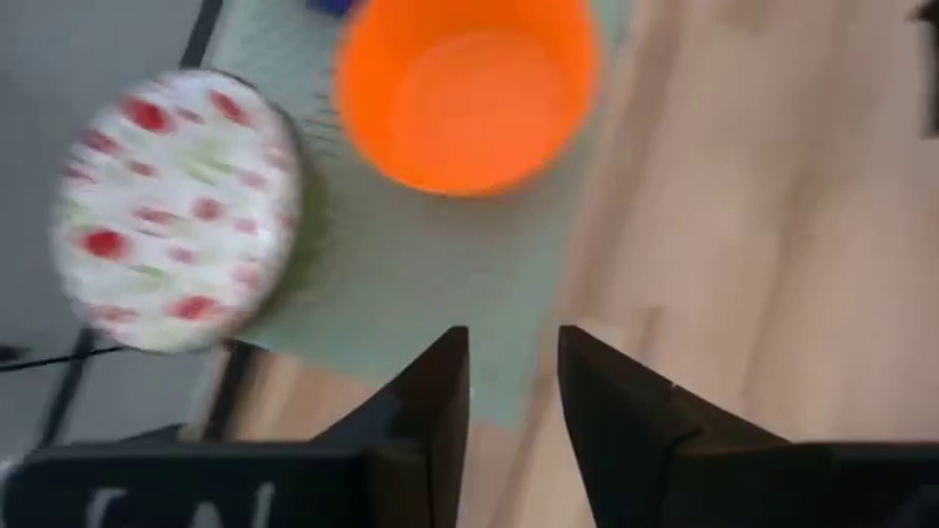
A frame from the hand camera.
(1) Quick one: gripper-relative move to the speckled bowl located at (175, 213), all three components, in cm?
Solution: left by 15.4 cm, up by 0.3 cm and forward by 12.6 cm
(2) Along the approach direction, how far is the orange bowl located at (468, 88) past the fingertips, in cm?
Solution: 17.0 cm
(3) Please state the horizontal and vertical adjustment that aligns the gripper's axis with the orange bowl located at (468, 88). Report lengths in cm.
Solution: left by 1.3 cm and up by 6.0 cm
